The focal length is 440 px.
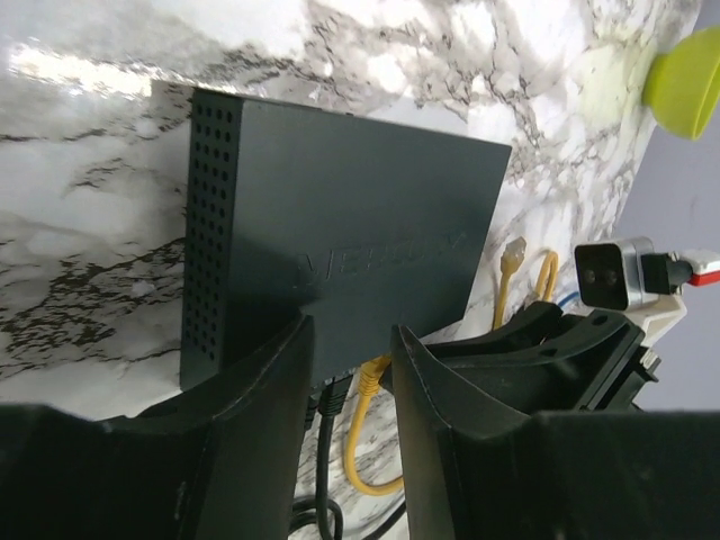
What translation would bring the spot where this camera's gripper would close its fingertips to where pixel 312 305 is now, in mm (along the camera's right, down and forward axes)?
(-11, -8, 2)

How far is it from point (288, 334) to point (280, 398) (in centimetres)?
2.0

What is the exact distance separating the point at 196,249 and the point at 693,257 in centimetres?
25.4

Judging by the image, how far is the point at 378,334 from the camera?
0.628ft

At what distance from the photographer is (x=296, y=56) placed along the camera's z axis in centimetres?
14.1

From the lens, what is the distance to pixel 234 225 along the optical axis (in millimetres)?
117

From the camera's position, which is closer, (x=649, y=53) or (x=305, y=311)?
(x=305, y=311)

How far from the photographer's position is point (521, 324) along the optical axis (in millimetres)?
262

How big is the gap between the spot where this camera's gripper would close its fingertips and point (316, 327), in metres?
0.01

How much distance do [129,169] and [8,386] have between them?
65 mm

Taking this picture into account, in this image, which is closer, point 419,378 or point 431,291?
point 419,378

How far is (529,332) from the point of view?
25.9 cm

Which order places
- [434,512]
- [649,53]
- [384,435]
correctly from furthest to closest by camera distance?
[649,53] → [384,435] → [434,512]

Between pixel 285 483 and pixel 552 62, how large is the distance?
0.29m

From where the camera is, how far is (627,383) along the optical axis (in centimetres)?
21.1

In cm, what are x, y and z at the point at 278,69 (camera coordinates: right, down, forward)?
(-2.7, -6.5, 13.8)

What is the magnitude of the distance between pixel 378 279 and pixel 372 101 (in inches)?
2.78

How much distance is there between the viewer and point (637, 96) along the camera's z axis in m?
0.45

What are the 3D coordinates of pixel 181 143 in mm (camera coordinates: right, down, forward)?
(-51, -37, 124)

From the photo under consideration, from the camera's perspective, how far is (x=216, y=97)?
11.2 cm

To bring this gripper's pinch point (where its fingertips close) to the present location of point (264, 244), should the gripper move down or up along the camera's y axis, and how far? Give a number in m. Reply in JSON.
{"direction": "up", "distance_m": 0.028}

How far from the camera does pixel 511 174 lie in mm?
294

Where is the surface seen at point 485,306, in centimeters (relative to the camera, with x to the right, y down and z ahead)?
(9.5, 2.4, 34.4)

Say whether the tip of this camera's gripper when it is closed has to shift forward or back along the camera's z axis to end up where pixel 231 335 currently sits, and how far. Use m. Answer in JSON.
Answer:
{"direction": "back", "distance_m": 0.019}

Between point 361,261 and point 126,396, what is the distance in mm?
90

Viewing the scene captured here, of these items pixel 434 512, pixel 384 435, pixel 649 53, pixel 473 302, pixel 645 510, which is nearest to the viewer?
pixel 645 510

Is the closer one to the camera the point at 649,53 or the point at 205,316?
the point at 205,316
